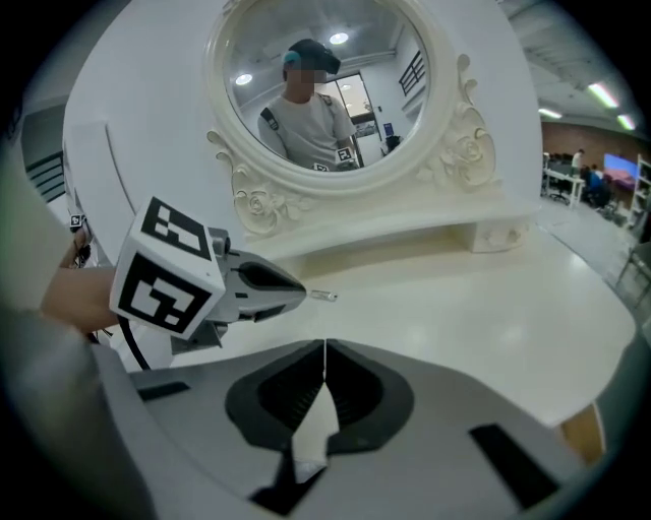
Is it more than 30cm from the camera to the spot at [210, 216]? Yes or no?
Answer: Yes.
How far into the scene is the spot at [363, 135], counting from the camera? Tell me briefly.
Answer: Approximately 27.5cm.
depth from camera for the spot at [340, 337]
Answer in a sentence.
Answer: The depth is 21.3cm.
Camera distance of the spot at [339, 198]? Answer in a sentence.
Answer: Its depth is about 32.9cm.
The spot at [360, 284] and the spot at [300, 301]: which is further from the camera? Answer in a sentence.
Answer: That's the spot at [360, 284].
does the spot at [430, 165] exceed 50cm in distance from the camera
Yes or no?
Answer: No.
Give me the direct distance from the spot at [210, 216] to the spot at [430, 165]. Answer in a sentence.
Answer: That's roughly 61.7cm.
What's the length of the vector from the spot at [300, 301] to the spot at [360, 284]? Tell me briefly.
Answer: Close to 14.1cm.
